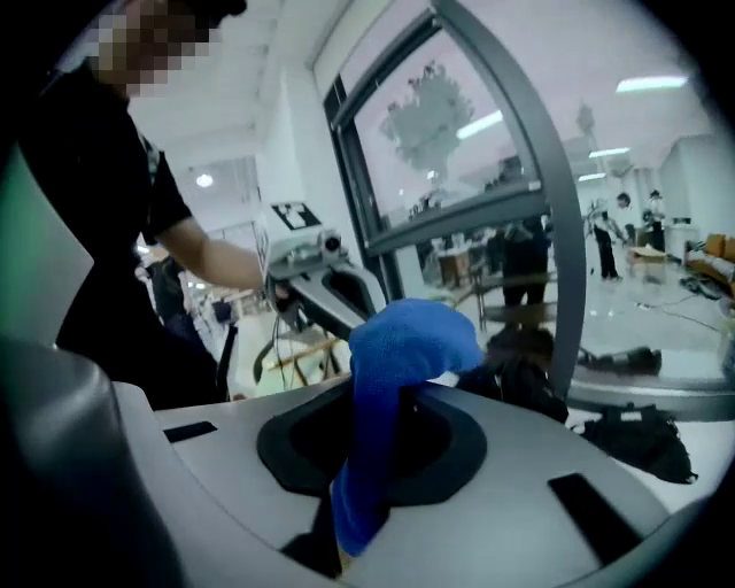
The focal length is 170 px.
Please determine how far apart the surface at (469, 331) and the surface at (526, 217) are.
Answer: around 20.0 inches
How far off is the surface at (371, 254) from the surface at (229, 180)?
Answer: around 176.5 inches
Is the camera more than 30 inches away from the surface at (526, 217)? (Y/N)
Answer: N
What depth would a depth sensor at the camera report for the surface at (469, 331)?
Answer: around 4.1 inches
What distance is the surface at (409, 188) from the camera at?
Answer: around 27.5 inches
depth from camera for the surface at (488, 210)
Answer: around 17.7 inches
